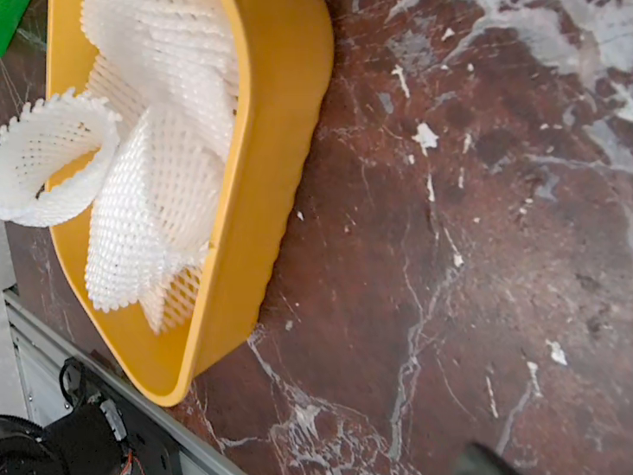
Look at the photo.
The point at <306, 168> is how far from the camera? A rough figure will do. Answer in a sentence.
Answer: Measured from the camera, the point at <306, 168> is 29 cm away.
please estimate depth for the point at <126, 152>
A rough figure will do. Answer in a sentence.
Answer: Seen from the camera, the point at <126, 152> lies at a depth of 27 cm.
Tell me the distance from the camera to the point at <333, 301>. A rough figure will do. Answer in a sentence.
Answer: The distance from the camera to the point at <333, 301> is 31 cm.
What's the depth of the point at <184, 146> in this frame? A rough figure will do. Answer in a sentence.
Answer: From the viewpoint of this photo, the point at <184, 146> is 23 cm away.
